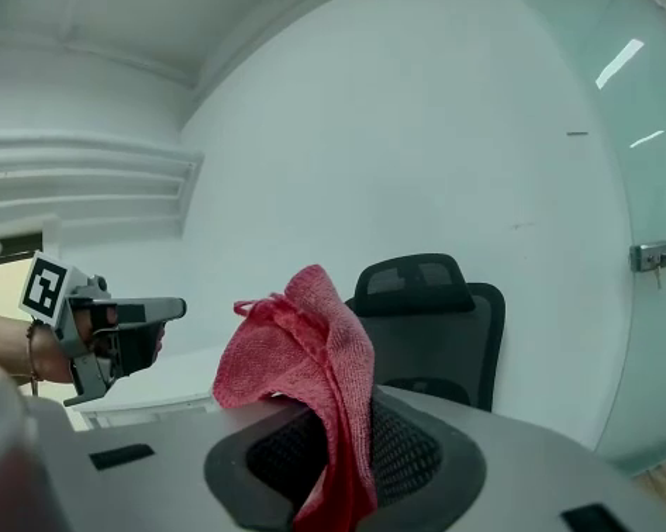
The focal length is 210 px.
1. Find how much deeper point (x=348, y=299) is than point (x=494, y=303) in this image. No need to be exact. Reply in plain English.
by 37 cm
2. Find how much deeper point (x=203, y=296) is than point (x=279, y=380) in this image. No need to be exact. Reply in plain English.
by 141 cm
3. Find how much deeper point (x=430, y=377) is than point (x=334, y=370) in this image. No need to be exact. Reply in plain English.
by 48 cm
4. Point (x=399, y=265) to point (x=334, y=370), how far? No need to be exact. Reply in plain English.
Just about 57 cm.
5. what depth is point (x=399, y=265) at
No need to be exact. Reply in plain English.
63 cm from the camera.
6. How far apart, point to point, are point (x=494, y=303) and point (x=203, y=296)? No need to be exact. Reply in plain English.
It comes to 177 cm.
7. Let me check the distance from point (x=279, y=380) to point (x=430, y=377). No need to be exact. Reply in plain English.
It's about 64 cm.
